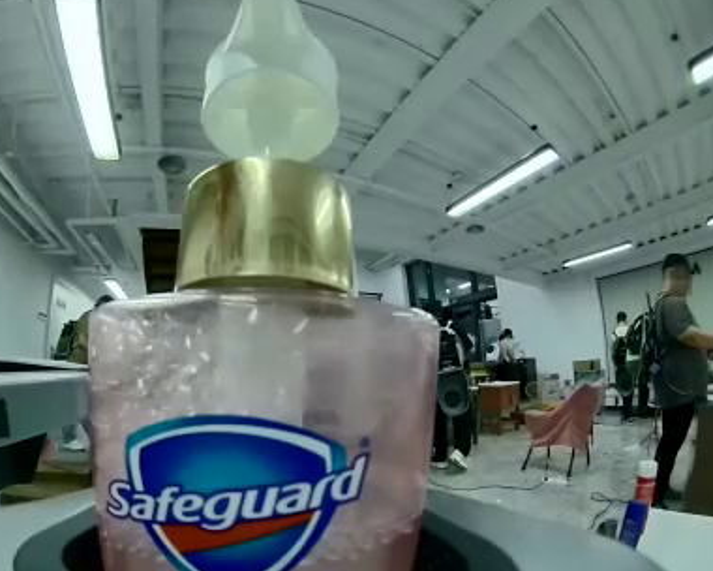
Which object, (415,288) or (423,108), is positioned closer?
(423,108)

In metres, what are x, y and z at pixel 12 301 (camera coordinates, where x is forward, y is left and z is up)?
(1.463, 3.199, 0.049)

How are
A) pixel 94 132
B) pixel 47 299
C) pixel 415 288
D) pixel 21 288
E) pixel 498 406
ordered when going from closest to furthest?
pixel 94 132
pixel 21 288
pixel 47 299
pixel 498 406
pixel 415 288

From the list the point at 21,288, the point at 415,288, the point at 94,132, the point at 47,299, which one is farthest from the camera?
the point at 415,288

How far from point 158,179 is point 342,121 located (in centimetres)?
150.6

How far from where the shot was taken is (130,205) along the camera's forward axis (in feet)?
7.553

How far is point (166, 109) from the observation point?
5.097 ft

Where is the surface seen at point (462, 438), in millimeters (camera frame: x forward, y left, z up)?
(2874, -1237, -1588)

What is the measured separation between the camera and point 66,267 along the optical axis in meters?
2.557

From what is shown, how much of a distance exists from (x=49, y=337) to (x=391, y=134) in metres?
4.175

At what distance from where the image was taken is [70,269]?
264.6cm

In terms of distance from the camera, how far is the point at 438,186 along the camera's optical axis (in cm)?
302.2

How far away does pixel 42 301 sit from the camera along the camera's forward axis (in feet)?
6.536

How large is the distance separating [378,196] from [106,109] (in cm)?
250.6

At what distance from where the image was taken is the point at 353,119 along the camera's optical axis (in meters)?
2.075

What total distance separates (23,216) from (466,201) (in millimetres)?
4044

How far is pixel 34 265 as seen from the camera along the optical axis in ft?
6.113

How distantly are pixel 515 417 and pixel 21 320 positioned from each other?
678.1 cm

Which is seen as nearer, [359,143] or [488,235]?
[359,143]

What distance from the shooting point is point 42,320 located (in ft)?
6.452

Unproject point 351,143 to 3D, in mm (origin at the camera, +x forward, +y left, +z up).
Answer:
(2320, -2, 1153)

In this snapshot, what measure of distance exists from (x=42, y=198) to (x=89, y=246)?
2.557 feet
